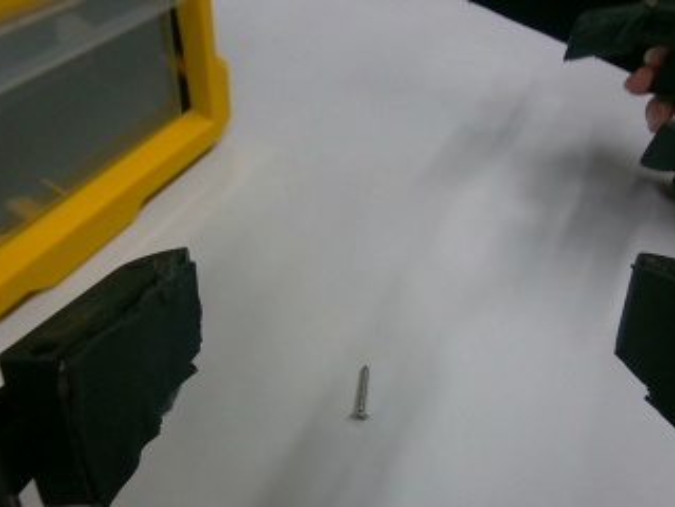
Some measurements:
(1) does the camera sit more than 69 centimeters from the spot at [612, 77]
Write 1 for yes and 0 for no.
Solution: 0
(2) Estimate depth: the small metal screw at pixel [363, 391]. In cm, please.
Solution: 19.8
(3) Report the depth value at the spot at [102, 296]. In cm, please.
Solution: 7.6
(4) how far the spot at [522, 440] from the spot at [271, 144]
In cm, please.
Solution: 20.6
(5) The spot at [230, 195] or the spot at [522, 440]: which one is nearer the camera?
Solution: spot at [522, 440]
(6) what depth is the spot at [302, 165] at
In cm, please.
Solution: 26.9
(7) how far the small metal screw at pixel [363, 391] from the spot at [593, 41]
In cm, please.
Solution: 21.3
